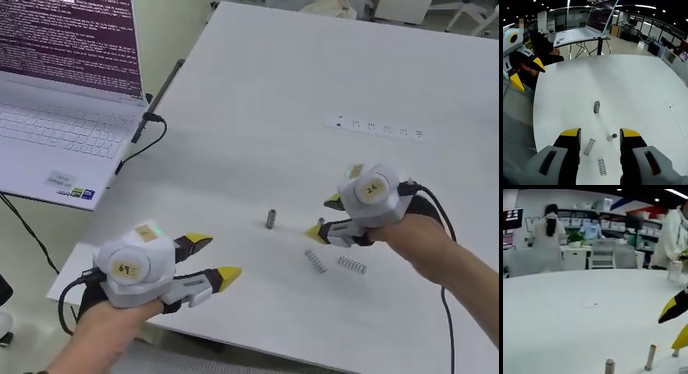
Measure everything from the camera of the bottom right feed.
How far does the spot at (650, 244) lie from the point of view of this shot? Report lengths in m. About 5.587 m.
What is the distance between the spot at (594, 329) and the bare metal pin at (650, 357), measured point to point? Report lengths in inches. I get 7.9 in.
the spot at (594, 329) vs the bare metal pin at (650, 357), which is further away The spot at (594, 329), it's more distant.
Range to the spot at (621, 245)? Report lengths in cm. The spot at (621, 245) sits about 287.7 cm away.
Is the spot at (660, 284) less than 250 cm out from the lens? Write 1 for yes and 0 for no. 1
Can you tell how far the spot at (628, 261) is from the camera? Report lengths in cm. 275.1 cm.
